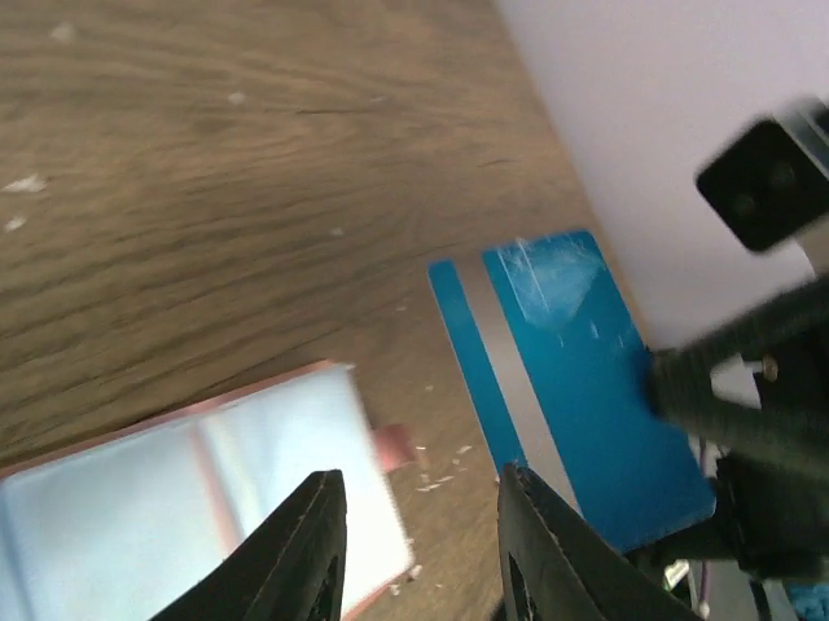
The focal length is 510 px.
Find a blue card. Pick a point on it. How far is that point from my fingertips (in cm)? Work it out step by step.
Where the fingertips would meet: pixel (422, 499), depth ≈ 9.5 cm
Blue card: pixel (553, 359), depth ≈ 13.6 cm
Ahead = object depth − fingertip depth = 13.6 − 9.5 = 4.1 cm
Right of the fingertips ≈ 3.5 cm
Down from the fingertips ≈ -2.3 cm
Straight-line distance = √(ahead² + right² + down²) = √(4.1² + 3.5² + (-2.3)²) = 5.9 cm
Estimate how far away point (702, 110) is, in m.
0.574
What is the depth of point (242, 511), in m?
0.185
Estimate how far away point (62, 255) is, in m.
0.178
